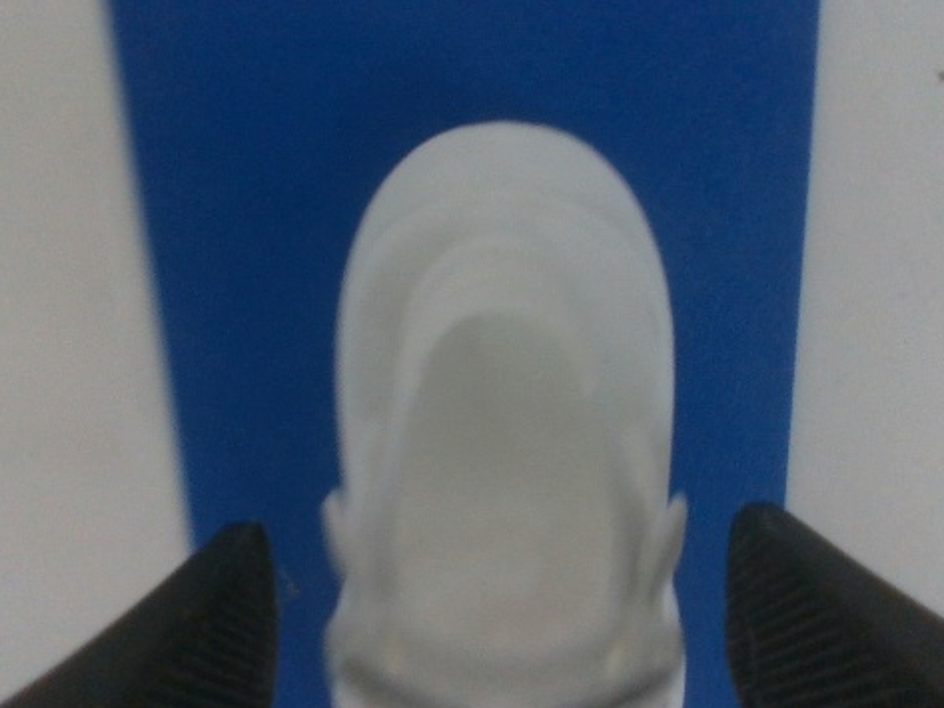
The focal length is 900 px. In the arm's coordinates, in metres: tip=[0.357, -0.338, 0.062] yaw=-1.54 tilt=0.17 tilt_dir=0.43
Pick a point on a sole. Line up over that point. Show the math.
Sole: pixel (505, 449)
Going straight down, the gripper lands at: (513, 477)
Offset right in the image ~ -0.002 m
Offset up in the image ~ 0.005 m
Image right, in the arm's axes = (cos(yaw), sin(yaw)) = (cos(-1.54), sin(-1.54)) = (0.031, -1.000)
Image up, in the arm's axes = (-sin(yaw), cos(yaw)) = (1.000, 0.031)
Move = offset right * image right + offset up * image up = -0.002 * (0.031, -1.000) + 0.005 * (1.000, 0.031) = (0.005, 0.002) m
Goal = tip + move = (0.357, -0.338) + (0.005, 0.002) = (0.362, -0.336) m
Length of the move = sqrt(0.005**2 + 0.002**2) = 0.005 m
Already lined up (within 0.02 m)? 0.005 < 0.02, so yes
